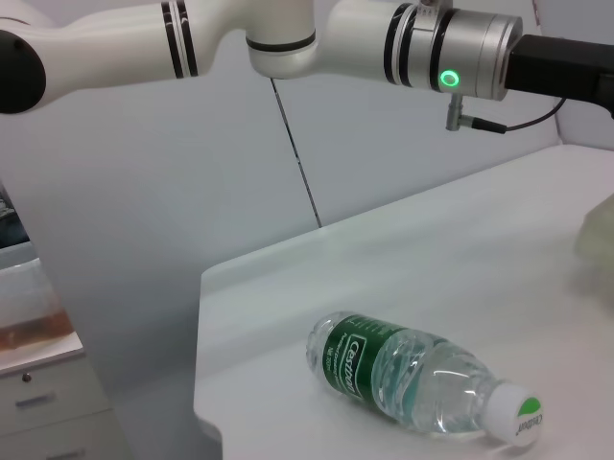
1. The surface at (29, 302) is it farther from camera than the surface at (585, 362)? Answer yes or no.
yes
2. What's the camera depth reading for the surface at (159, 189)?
856 millimetres
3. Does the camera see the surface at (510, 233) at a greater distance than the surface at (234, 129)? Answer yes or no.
no
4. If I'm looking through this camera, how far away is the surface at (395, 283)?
628 millimetres
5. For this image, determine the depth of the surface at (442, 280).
598 millimetres
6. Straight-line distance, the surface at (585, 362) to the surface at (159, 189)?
631 millimetres
